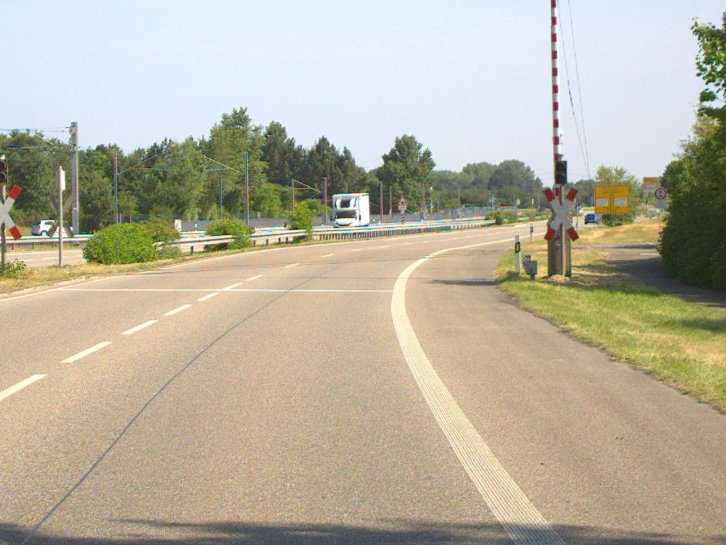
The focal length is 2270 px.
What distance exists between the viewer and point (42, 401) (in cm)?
1803

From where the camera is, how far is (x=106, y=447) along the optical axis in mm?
14692

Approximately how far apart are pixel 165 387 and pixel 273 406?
221cm

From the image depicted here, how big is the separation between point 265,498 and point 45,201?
39426 mm

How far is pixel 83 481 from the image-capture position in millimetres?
12956

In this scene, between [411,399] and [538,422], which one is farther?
[411,399]

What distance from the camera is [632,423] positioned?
55.6 feet

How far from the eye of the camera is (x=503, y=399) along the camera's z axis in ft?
61.8

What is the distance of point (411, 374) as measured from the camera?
857 inches

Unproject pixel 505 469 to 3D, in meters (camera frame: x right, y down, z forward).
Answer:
(0.86, 1.17, 13.69)

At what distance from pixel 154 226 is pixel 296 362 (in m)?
51.1

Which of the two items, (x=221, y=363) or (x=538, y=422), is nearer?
(x=538, y=422)

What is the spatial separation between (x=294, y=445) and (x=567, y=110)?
129ft

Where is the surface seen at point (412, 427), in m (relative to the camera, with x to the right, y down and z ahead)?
(0.36, 1.11, 16.36)

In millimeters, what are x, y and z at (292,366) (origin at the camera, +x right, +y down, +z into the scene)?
(-708, 936, 22755)

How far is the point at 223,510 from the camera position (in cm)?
1161

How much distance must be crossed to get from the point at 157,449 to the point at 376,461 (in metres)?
1.48

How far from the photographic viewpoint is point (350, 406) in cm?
1794

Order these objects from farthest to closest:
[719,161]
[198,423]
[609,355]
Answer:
1. [719,161]
2. [609,355]
3. [198,423]

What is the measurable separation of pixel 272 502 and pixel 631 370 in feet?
36.2

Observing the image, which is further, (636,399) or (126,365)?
(126,365)

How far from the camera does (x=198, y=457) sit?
14.1 metres

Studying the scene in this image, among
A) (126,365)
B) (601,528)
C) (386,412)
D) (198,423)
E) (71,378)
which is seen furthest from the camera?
(126,365)
